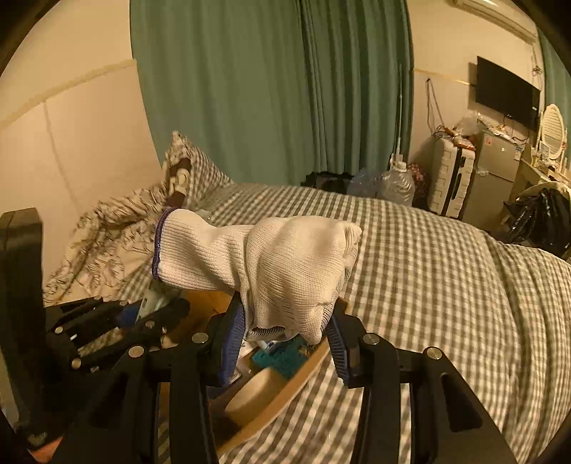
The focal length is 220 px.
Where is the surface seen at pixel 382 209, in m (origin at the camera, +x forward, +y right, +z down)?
(0.445, 0.210, -0.062)

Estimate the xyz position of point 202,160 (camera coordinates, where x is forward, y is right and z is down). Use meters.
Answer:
(0.505, -0.209, -0.196)

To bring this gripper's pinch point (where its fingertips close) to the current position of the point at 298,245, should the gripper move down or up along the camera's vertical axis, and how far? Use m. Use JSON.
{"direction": "up", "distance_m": 0.033}

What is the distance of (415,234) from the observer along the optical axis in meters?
0.37

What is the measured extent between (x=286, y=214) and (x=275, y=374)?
1.108ft

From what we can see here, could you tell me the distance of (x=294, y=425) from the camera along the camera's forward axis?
0.628 ft

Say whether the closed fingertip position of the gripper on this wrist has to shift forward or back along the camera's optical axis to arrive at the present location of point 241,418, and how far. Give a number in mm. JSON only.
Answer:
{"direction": "forward", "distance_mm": 26}

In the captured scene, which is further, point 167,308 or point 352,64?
point 352,64

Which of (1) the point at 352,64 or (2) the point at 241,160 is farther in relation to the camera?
(1) the point at 352,64

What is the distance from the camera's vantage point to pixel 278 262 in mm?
95

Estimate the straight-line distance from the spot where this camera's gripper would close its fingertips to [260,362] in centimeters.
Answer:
16.3

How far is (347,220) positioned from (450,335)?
0.962 feet

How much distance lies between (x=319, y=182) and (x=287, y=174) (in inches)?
18.54

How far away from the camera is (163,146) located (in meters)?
0.62

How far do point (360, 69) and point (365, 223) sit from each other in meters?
1.70

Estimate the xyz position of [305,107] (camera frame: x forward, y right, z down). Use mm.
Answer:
(1625, 164, -1101)

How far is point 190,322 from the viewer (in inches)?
10.61

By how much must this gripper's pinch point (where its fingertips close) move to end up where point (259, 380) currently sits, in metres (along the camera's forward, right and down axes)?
(0.050, -0.026, 0.100)

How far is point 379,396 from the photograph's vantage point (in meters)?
0.05

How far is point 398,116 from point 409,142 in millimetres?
241

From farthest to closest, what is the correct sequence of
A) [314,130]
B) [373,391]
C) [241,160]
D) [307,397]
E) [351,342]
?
1. [314,130]
2. [241,160]
3. [307,397]
4. [351,342]
5. [373,391]

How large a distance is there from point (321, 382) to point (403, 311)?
15.3cm

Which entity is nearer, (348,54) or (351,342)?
(351,342)

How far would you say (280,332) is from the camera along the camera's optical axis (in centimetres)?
11.3

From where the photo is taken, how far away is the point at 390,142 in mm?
1613

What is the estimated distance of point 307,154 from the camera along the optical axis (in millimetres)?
1864

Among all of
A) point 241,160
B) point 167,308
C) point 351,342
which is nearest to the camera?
point 351,342
